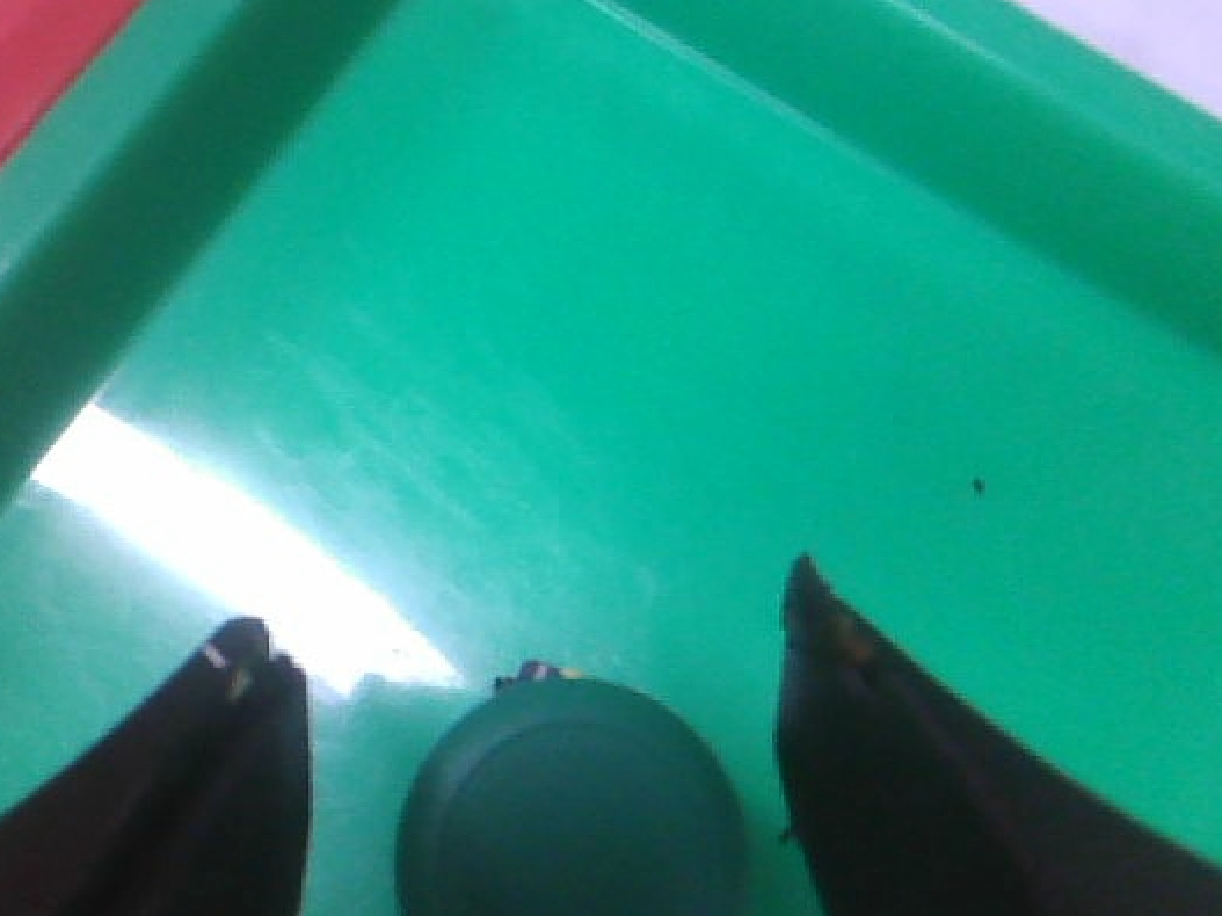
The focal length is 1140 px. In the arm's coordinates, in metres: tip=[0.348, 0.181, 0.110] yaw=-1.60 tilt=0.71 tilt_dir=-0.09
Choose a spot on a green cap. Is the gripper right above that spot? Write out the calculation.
Green cap: pixel (569, 829)
Spot straight below the gripper: (538, 704)
Offset right in the image ~ 0.002 m
Offset up in the image ~ -0.013 m
Image right, in the arm's axes = (cos(yaw), sin(yaw)) = (cos(-1.60), sin(-1.60)) = (-0.029, -1.000)
Image up, in the arm's axes = (-sin(yaw), cos(yaw)) = (1.000, -0.029)
Move = offset right * image right + offset up * image up = 0.002 * (-0.029, -1.000) + (-0.013) * (1.000, -0.029) = (-0.013, -0.002) m
Goal = tip + move = (0.348, 0.181) + (-0.013, -0.002) = (0.335, 0.179) m
Distance to move = sqrt((-0.013)**2 + (-0.002)**2) = 0.013 m
Lined up (within 0.02 m)? 0.013 < 0.02, so yes
